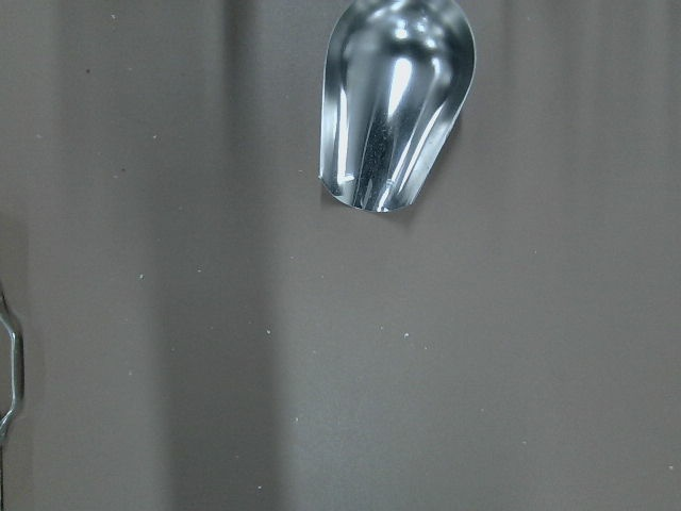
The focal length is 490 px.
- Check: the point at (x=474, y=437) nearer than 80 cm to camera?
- yep
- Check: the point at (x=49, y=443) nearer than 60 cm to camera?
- yep
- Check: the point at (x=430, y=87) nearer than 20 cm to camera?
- nope
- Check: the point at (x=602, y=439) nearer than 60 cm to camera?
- yep
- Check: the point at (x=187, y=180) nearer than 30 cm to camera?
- nope
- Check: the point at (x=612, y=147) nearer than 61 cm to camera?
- yep
